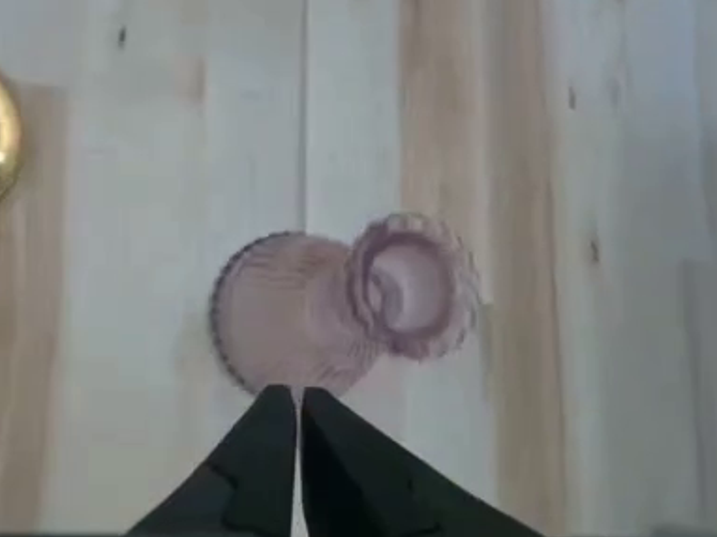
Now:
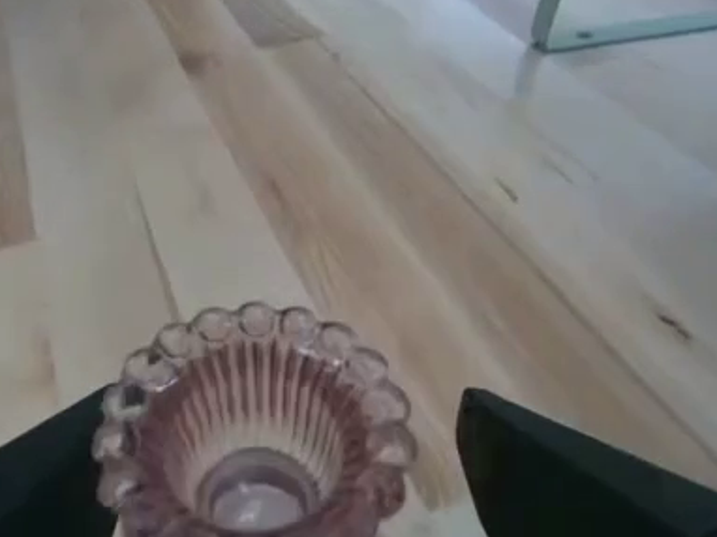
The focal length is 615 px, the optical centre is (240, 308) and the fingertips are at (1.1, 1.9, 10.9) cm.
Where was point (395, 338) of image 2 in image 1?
[439, 174]
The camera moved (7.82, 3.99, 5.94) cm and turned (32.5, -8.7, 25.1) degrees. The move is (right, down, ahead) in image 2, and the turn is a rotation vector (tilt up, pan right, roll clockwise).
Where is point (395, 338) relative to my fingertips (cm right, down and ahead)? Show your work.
Match in image 1: (439, 174)
Lens distortion: small
With the camera's turn undone = (439, 174) rotated by (-32.5, 8.7, -25.1) degrees = (544, 424)
Disparity in x = 544 - 395 = 149 px
Pixels from centre = 544 - 240 = 304 px
Depth = (focal length * move right - pixels from centre * move ahead) / disparity = (615 * 7.82 - 304 * 5.94) / 149 = (4809.3 - 1805.76) / 149 = 3003.54 / 149 = 20.2 cm
Right of the camera = (x - centre x) * depth / focal length = (395 - 240) * 20.2 / 615 = 5.1 cm
Down from the camera = (y - centre y) * depth / focal length = (338 - 308) * 20.2 / 615 = 1.0 cm
From the fingertips = (right, down, depth) - fingertips = (5.1, 1.0, 20.2) - (1.1, 1.9, 10.9) = (4.0, -0.9, 9.3) cm
Would the fingertips close on that exact spot? no
